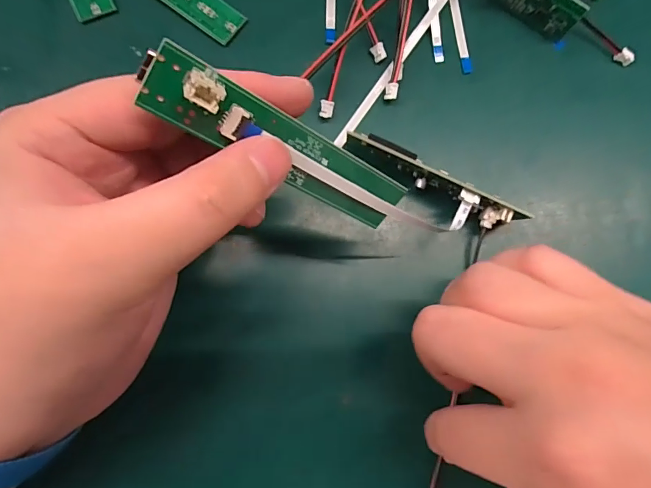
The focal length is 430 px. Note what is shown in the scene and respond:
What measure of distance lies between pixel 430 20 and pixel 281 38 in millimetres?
71

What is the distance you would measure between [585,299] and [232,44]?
178mm

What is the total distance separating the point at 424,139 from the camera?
20.1 cm

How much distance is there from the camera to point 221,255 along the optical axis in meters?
0.188

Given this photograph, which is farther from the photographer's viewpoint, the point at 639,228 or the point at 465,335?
the point at 639,228

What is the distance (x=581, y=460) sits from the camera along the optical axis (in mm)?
107

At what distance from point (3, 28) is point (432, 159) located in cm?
20.4

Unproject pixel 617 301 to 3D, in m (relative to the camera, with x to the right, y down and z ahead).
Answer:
(0.092, 0.018, 0.136)

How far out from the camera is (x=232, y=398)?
18.6 cm

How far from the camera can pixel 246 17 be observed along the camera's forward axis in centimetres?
20.2

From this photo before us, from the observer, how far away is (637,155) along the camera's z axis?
0.677 ft

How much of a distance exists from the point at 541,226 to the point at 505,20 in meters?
0.104

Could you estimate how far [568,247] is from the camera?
0.653 feet

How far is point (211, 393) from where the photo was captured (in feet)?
0.603

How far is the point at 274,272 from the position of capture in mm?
192

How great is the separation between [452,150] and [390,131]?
3.1 centimetres

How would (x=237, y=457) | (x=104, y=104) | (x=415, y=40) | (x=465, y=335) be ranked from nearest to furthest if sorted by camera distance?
(x=104, y=104)
(x=465, y=335)
(x=237, y=457)
(x=415, y=40)

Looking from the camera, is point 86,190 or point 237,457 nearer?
point 86,190

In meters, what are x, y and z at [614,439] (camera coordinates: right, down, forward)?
(0.071, 0.048, 0.106)

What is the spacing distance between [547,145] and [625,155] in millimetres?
37

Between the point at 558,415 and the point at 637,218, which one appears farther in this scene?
the point at 637,218

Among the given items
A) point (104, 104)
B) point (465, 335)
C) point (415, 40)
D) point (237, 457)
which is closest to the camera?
point (104, 104)

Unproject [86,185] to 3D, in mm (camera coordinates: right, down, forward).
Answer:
(-63, -15, 113)
